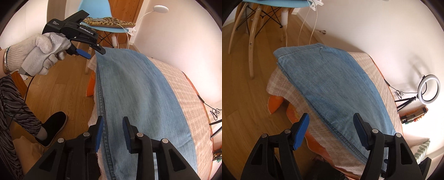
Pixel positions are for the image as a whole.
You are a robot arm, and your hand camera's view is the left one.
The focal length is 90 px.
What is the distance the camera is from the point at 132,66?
0.878ft

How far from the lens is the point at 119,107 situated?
17.0cm

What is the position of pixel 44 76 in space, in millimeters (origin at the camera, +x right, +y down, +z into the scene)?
(-659, -192, 626)

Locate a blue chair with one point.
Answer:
(99, 16)

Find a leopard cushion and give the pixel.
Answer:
(111, 21)

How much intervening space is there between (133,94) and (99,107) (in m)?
0.09

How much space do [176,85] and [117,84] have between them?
0.27m

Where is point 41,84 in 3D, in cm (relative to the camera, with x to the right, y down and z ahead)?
(-63.0, -9.8, 56.6)

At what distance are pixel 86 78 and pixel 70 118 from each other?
0.37m

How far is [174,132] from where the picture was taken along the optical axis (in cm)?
15.6

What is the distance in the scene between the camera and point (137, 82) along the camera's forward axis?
0.738 ft

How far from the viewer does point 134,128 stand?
87 millimetres

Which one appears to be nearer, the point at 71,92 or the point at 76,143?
the point at 76,143

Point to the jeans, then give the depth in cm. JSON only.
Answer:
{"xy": [138, 97], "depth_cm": 19.6}

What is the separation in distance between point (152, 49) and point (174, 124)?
104.6 centimetres

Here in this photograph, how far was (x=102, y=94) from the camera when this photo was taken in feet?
0.59

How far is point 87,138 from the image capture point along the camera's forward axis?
70 mm

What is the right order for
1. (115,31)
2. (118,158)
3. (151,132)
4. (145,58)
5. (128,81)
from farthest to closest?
(115,31), (145,58), (128,81), (151,132), (118,158)

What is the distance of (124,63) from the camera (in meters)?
0.27

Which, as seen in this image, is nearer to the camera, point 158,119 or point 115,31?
point 158,119
